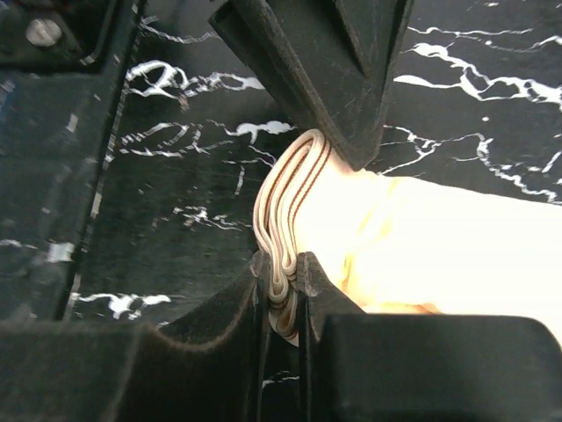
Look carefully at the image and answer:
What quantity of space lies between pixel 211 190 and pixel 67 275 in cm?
7.8

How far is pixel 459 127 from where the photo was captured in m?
0.21

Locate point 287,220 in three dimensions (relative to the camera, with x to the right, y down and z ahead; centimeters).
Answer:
(0.3, 0.4, 15.4)

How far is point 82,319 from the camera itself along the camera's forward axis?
0.569ft

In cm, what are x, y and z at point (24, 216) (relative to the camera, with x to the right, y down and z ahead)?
(-13.0, 0.3, 19.9)

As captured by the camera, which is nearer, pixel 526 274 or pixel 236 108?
pixel 526 274

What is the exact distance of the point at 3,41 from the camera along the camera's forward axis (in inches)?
9.78

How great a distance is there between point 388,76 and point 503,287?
0.10 metres

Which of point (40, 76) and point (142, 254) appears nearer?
point (142, 254)

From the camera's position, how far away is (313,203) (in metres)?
0.17

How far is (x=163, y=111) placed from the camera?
0.727 feet

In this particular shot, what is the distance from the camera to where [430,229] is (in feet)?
0.56

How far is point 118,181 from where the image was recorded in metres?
0.20

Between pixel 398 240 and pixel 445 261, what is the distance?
23 mm

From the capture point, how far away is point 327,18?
0.12 metres

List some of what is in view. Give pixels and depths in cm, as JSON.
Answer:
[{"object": "tan underwear", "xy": [501, 255], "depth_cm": 16.5}]

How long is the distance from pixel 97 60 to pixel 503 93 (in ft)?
0.80

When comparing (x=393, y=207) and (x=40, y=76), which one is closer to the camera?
(x=393, y=207)
